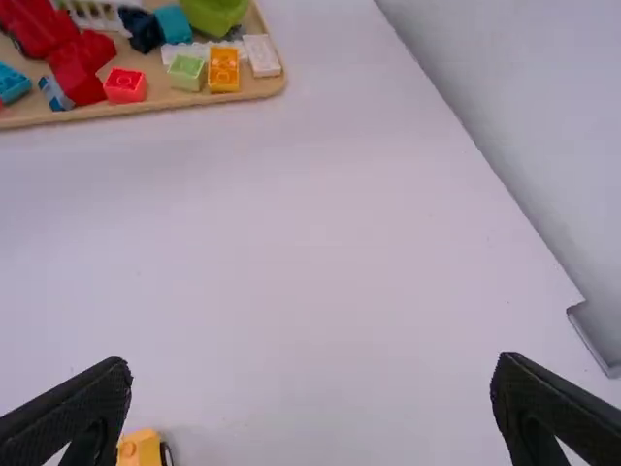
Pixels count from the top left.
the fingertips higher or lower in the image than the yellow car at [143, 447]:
higher
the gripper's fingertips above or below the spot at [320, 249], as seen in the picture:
below
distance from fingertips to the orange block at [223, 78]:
38.9 cm
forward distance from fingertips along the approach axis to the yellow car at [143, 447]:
8.1 cm
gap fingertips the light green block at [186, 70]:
39.8 cm
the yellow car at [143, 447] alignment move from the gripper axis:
10.4 cm to the left / 14.3 cm down
